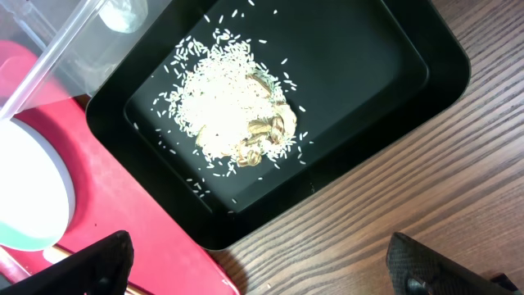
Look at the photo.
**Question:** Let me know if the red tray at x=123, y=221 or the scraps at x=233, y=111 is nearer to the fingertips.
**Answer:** scraps

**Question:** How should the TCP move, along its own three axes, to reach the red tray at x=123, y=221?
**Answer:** 16.8 cm left, 14.7 cm down, 18.4 cm forward

